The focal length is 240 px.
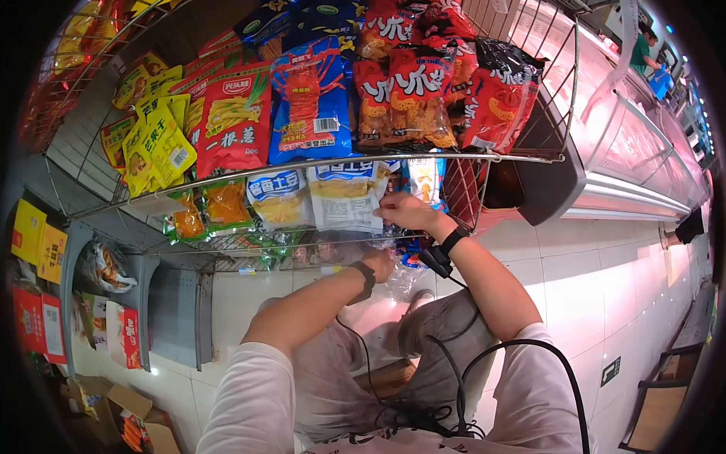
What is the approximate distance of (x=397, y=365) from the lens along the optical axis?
76.8cm

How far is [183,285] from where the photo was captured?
0.820 meters

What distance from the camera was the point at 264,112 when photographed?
1.189ft

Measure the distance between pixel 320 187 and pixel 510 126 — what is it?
398 mm

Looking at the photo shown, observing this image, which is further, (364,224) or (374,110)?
(364,224)

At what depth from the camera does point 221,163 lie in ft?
1.096

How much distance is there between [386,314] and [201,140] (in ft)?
2.836

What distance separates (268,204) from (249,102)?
26.0 centimetres

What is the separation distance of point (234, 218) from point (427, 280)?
754 millimetres

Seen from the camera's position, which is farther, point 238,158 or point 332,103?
point 238,158

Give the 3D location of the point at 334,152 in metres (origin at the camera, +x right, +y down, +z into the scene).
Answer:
(-0.040, -0.105, 0.324)

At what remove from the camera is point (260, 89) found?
0.360 metres

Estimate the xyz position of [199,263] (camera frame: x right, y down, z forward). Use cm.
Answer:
(-61.9, 13.5, 74.3)

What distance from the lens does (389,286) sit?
0.667 metres

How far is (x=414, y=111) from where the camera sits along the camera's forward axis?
27.5 cm

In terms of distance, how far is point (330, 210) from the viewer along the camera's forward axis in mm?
530

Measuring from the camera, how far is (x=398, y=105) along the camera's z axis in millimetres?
269

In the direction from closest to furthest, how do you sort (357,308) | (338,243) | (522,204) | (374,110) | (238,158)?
(374,110) → (238,158) → (522,204) → (338,243) → (357,308)

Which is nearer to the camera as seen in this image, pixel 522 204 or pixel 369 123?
pixel 369 123

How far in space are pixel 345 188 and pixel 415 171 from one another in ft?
0.628

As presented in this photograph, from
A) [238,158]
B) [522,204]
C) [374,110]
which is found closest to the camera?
[374,110]

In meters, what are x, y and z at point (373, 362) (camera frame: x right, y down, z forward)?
(0.044, 0.543, 0.847)

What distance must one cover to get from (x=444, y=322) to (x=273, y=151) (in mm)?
416
